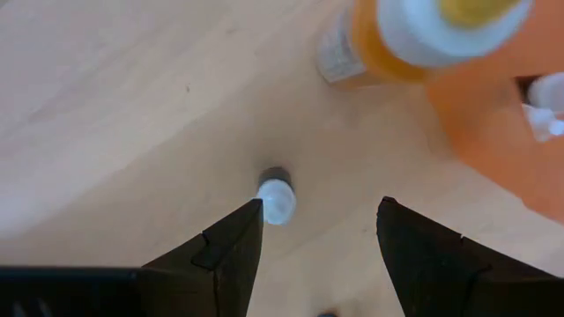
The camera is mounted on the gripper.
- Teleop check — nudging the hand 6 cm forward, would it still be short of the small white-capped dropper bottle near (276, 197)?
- no
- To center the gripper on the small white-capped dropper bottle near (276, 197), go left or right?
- left
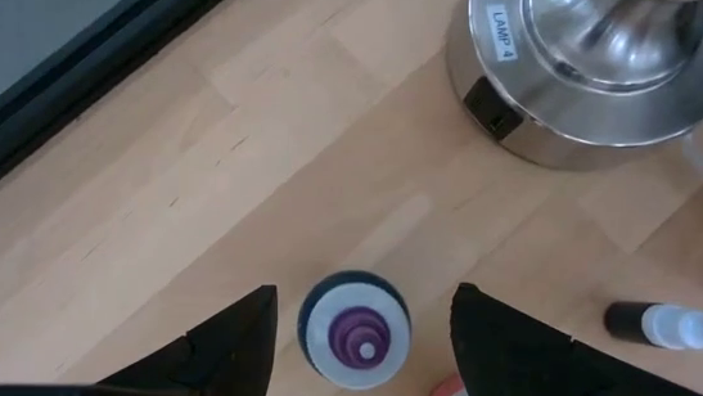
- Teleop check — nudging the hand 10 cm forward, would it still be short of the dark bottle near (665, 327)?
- no
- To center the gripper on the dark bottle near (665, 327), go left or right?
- right
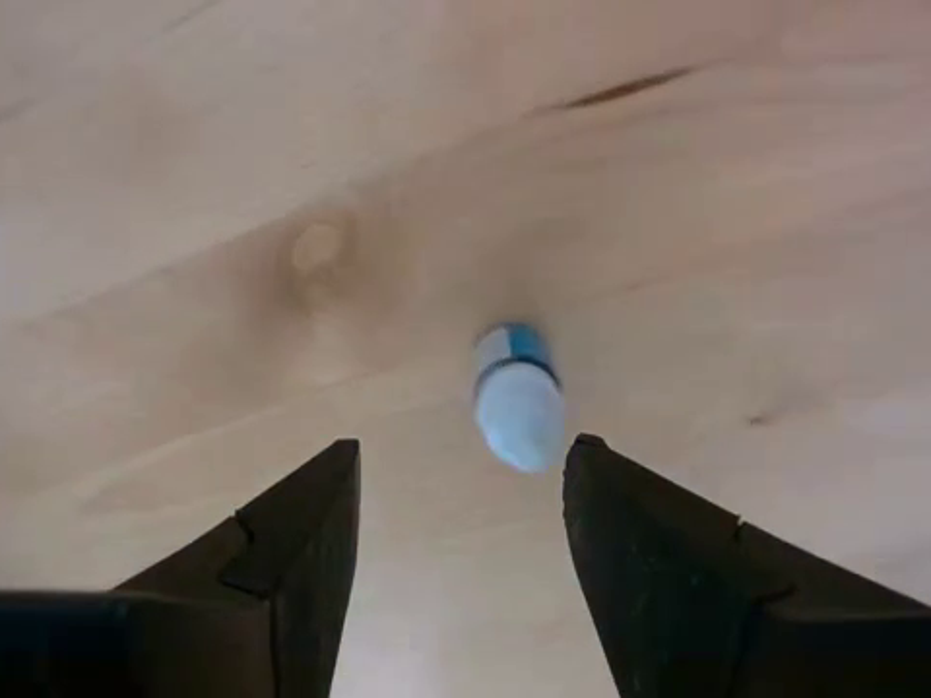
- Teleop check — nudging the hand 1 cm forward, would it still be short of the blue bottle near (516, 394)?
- yes
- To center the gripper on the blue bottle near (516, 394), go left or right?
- right
